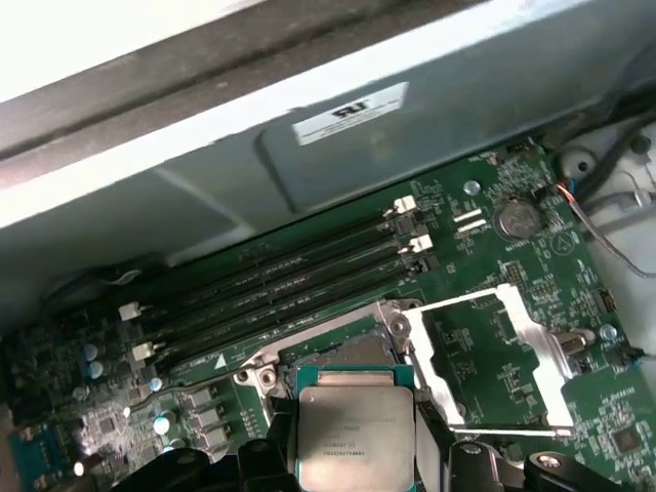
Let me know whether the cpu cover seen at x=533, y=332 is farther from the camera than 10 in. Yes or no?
No
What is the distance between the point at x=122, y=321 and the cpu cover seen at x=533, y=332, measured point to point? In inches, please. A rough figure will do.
8
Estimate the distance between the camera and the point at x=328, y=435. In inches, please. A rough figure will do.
6
